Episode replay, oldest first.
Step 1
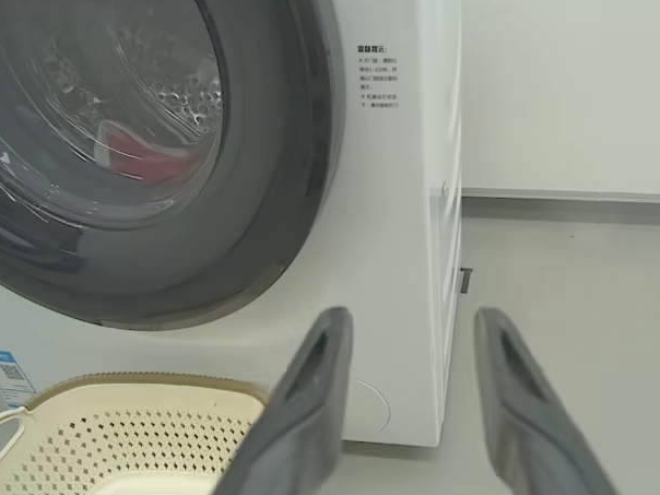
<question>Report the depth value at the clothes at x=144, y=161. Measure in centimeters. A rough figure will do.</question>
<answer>55</answer>
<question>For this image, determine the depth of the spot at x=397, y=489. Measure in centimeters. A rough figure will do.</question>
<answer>55</answer>
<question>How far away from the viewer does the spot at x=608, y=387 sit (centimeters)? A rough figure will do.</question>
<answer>64</answer>
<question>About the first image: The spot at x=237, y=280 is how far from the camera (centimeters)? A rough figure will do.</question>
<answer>45</answer>
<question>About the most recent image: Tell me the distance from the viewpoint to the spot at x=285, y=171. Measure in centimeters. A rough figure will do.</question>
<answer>39</answer>
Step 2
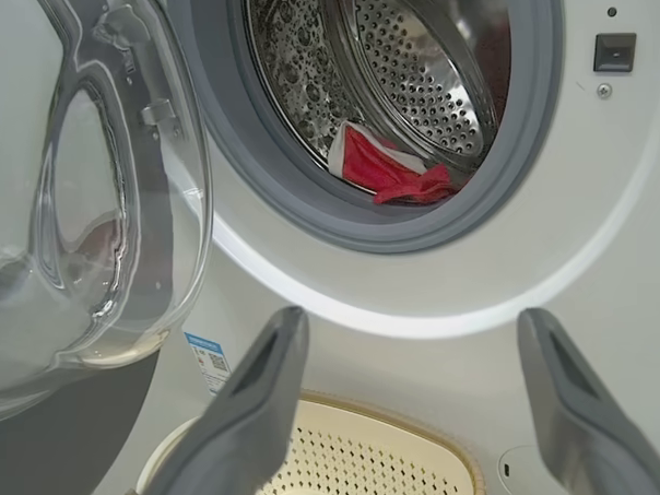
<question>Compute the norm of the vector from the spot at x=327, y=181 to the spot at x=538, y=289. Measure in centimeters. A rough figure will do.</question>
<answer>23</answer>
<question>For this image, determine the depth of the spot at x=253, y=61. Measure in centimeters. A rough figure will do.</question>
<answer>51</answer>
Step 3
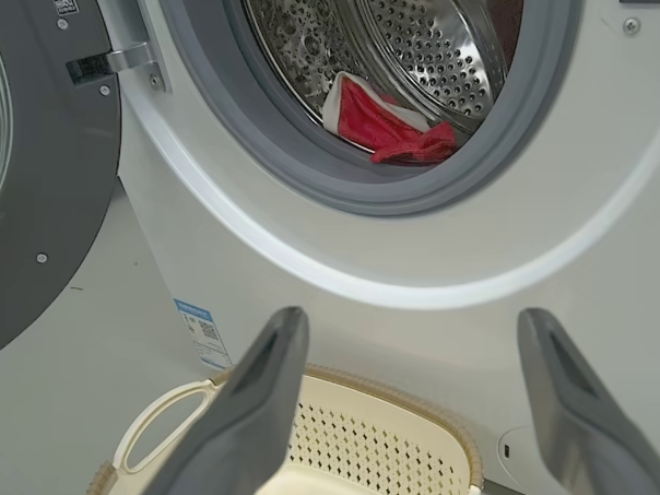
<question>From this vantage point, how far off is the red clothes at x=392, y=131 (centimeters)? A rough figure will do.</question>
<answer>48</answer>
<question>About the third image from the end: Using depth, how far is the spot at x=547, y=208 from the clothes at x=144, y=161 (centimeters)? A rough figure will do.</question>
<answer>81</answer>
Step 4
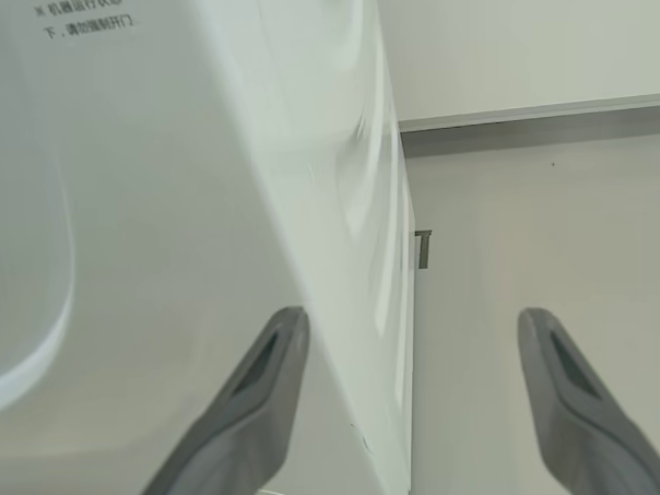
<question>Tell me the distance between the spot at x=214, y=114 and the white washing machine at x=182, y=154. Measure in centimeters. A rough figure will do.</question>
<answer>2</answer>
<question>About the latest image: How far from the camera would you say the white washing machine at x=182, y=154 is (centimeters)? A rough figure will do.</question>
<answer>18</answer>
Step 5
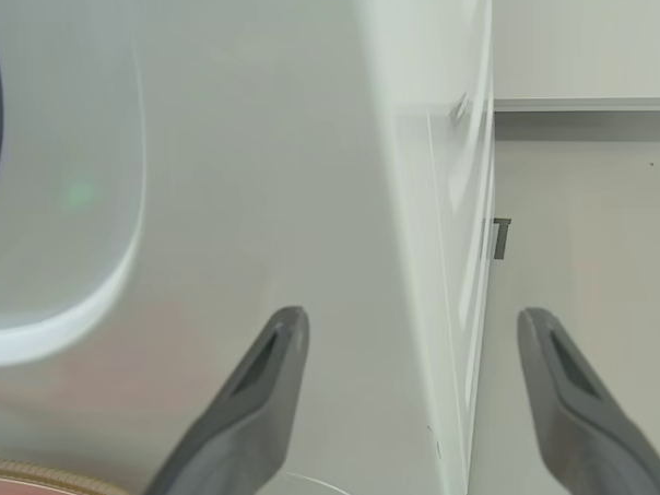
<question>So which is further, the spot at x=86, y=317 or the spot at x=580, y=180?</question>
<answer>spot at x=580, y=180</answer>
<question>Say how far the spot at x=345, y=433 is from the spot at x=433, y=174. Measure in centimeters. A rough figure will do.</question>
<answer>13</answer>
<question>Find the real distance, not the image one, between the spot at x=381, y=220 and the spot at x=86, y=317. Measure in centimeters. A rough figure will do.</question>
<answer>16</answer>
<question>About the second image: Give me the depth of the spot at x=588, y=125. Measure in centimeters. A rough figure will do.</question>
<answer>30</answer>
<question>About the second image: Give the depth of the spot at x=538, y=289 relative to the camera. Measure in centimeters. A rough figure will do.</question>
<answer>36</answer>
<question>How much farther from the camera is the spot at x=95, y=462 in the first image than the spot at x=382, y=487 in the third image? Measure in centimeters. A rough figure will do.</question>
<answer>11</answer>
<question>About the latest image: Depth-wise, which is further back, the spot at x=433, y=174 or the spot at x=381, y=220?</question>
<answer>spot at x=433, y=174</answer>
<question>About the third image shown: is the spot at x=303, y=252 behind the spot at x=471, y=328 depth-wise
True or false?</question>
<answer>True</answer>
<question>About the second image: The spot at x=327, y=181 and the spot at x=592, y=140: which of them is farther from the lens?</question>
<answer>spot at x=327, y=181</answer>
